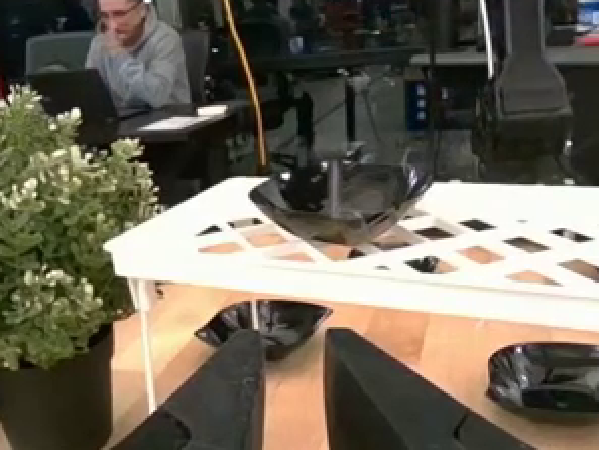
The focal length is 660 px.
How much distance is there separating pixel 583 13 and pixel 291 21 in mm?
2293

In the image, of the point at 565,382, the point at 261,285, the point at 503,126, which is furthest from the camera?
the point at 503,126

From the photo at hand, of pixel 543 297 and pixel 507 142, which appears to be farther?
pixel 507 142

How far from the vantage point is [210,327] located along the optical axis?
503 mm

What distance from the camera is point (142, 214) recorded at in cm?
36.2

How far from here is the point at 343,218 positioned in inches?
11.81

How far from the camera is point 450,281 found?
246 millimetres

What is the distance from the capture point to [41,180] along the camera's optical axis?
0.31m

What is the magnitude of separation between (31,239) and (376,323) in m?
0.32

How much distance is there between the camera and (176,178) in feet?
7.69

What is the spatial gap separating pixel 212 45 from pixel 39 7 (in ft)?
3.94

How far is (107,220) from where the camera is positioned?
33.0 centimetres

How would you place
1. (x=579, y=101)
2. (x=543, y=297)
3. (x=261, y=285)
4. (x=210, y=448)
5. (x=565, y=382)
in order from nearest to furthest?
(x=210, y=448) → (x=543, y=297) → (x=261, y=285) → (x=565, y=382) → (x=579, y=101)

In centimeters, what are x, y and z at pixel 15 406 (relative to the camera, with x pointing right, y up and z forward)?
(-16.3, -10.4, 35.7)

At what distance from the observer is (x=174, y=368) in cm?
48.7

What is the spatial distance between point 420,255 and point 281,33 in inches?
138.16

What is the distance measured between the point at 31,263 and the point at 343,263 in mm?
149

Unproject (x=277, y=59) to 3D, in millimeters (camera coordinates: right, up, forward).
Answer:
(-128, 889, 3556)

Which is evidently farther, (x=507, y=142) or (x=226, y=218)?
(x=507, y=142)

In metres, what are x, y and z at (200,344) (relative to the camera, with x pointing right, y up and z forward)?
(-0.081, -0.096, 0.522)

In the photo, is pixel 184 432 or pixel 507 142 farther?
pixel 507 142

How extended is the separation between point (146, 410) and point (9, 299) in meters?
0.17

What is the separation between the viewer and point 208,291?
24.93 inches
